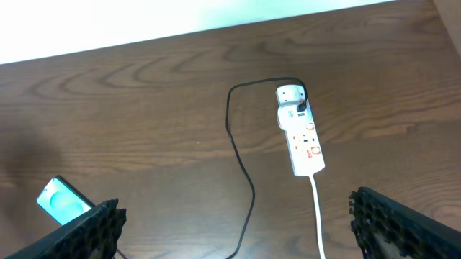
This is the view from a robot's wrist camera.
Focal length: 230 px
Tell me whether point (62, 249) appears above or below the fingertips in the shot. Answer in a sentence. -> Point (62, 249) appears below the fingertips in the shot.
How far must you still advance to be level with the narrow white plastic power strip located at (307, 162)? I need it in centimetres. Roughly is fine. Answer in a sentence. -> In the pointing direction, the distance still to close between the jaws and the narrow white plastic power strip located at (307, 162) is 35 cm.
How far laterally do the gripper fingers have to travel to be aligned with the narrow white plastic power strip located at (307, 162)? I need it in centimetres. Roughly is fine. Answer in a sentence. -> To line the gripper up with the narrow white plastic power strip located at (307, 162), it needs to move 16 cm right.
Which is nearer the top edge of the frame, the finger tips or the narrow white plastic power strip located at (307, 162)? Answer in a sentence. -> The narrow white plastic power strip located at (307, 162) is closer to the top edge than the finger tips.
